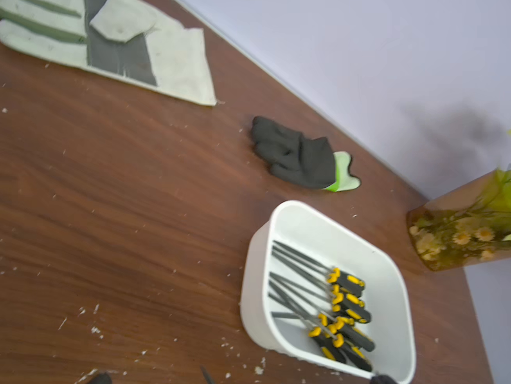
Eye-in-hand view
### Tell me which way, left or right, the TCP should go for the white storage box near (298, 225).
right

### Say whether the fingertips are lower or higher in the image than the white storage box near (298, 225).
lower

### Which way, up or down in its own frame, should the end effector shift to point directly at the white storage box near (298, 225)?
down

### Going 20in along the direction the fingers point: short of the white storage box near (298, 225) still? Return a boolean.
false

